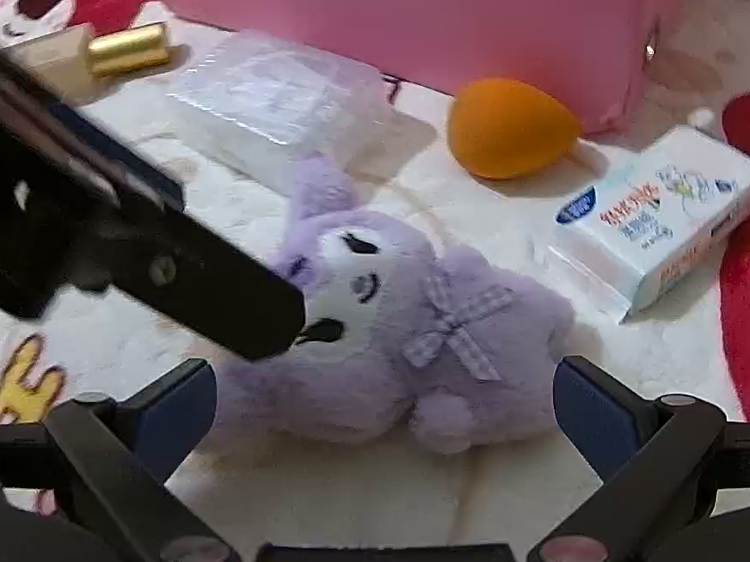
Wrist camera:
Question: Is it true that the orange ball is anywhere but the right half of the image?
Answer: no

Question: To tow the orange ball toward the nearer side edge of the picture, do you pull it left?
Answer: no

